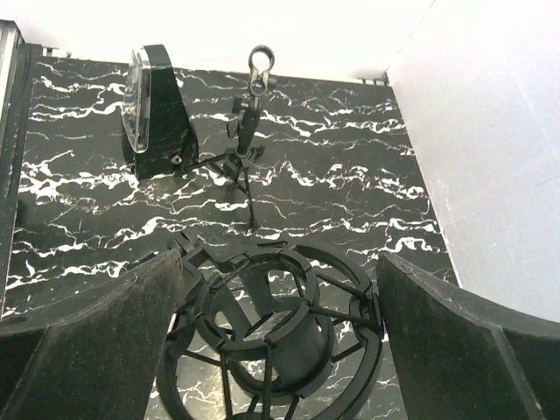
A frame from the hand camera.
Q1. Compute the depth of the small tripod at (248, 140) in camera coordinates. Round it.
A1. It's about 45 cm away.

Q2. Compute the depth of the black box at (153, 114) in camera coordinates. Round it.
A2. It's about 44 cm away.

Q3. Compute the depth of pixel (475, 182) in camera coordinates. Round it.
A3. It's about 60 cm away.

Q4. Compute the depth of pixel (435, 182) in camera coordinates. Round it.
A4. It's about 68 cm away.

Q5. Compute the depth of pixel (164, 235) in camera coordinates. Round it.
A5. It's about 51 cm away.

